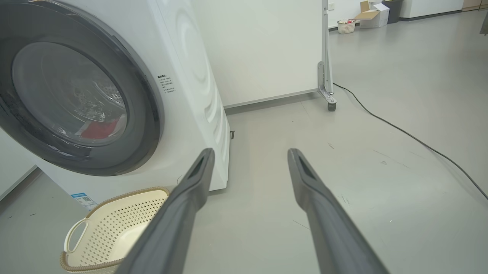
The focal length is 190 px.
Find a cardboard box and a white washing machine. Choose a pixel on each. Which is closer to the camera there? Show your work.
Cardboard box: at (373, 17), depth ≈ 222.0 cm
White washing machine: at (112, 112), depth ≈ 55.4 cm
Comparison: 55.4 < 222.0
Closer to the camera: white washing machine
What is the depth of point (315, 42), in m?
0.917
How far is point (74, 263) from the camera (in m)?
0.437
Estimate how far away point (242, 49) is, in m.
0.927
